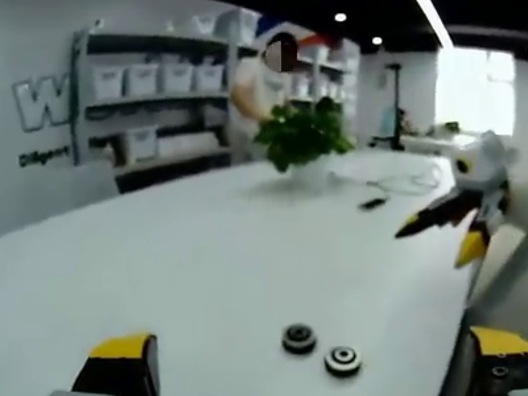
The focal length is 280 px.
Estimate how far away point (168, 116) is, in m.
2.56
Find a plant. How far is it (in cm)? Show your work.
Position in the image: (298, 135)
Edges: (263, 145), (341, 120)
Span in pixels = √((341 − 263)² + (145 − 120)²) = 82 px
Real span ≈ 28.9 cm
Depth = focal length × real span / span in pixels = 280 × 28.9 / 82 = 98.7 cm
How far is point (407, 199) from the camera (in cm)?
89.9
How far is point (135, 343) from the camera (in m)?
0.08
